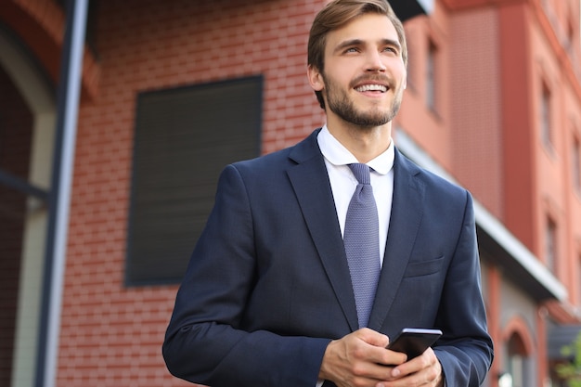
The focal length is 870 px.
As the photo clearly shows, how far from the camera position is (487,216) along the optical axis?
12625mm

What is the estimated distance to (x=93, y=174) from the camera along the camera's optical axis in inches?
338

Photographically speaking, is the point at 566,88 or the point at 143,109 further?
the point at 566,88

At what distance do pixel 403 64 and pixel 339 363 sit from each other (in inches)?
34.8

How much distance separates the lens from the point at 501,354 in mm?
14938

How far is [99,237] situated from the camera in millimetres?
8383

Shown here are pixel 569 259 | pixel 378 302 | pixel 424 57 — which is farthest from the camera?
pixel 569 259

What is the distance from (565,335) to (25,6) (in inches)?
593

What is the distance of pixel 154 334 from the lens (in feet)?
25.9

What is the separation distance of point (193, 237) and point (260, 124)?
1.21 m

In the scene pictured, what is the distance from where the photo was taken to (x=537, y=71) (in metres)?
19.5

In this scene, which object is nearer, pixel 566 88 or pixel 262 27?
pixel 262 27

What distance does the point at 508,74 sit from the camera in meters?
18.7

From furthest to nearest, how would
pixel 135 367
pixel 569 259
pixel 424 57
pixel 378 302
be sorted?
pixel 569 259 > pixel 424 57 > pixel 135 367 > pixel 378 302

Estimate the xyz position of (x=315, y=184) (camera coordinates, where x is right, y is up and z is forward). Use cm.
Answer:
(7, 2, 234)

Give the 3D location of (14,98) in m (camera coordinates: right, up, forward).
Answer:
(-2.73, 0.94, 8.65)

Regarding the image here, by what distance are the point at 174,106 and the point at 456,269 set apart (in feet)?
20.9

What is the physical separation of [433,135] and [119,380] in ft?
37.0

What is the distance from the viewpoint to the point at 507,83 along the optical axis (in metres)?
18.6

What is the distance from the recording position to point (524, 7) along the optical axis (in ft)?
62.8

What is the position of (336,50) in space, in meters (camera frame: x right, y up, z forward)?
(0.12, 0.39, 2.38)

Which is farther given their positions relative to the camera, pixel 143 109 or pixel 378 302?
pixel 143 109

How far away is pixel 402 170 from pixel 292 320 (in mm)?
557
